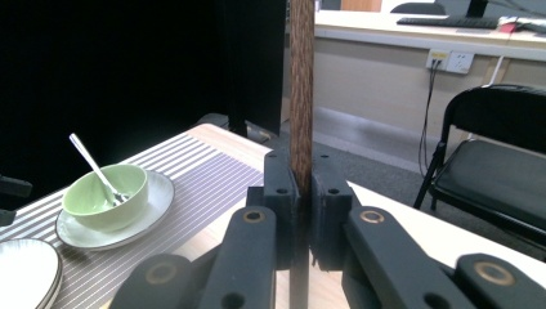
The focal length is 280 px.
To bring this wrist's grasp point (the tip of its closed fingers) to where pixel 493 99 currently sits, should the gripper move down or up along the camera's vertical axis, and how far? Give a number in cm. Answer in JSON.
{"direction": "up", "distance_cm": 13.6}

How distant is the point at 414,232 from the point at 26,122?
1419 millimetres

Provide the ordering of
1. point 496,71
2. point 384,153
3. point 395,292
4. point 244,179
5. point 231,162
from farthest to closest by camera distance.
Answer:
point 384,153, point 496,71, point 231,162, point 244,179, point 395,292

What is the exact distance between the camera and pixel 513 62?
3.611 ft

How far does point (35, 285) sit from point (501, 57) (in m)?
1.535

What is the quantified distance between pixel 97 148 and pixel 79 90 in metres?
0.299

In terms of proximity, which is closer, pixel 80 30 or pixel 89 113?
pixel 80 30

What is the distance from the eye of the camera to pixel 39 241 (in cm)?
39.2

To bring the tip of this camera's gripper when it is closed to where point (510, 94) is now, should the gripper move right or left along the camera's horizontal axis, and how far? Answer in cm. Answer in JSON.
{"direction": "right", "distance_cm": 53.4}

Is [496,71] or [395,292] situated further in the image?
[496,71]

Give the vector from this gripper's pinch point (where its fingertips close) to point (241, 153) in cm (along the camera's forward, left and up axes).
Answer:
(51.8, 7.8, 0.6)

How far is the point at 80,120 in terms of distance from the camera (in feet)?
4.217

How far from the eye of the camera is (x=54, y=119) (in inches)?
47.19

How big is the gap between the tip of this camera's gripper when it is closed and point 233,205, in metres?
0.397

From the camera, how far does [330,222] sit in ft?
0.252

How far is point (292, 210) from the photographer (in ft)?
0.261

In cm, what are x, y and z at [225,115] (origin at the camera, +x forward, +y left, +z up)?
(194.5, 32.1, 26.6)

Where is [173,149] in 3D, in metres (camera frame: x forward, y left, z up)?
(0.658, 0.233, 0.009)

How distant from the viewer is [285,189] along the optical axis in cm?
8.1

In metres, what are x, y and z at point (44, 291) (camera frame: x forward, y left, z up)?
(0.349, 0.286, -0.173)

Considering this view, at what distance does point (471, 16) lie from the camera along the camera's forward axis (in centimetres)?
142.7

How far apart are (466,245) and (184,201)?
45.5cm

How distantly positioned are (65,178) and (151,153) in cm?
97.8

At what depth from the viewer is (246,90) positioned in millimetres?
1712

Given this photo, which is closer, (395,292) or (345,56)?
(395,292)

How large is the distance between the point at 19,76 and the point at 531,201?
5.799 feet

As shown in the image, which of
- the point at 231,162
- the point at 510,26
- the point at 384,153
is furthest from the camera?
the point at 384,153
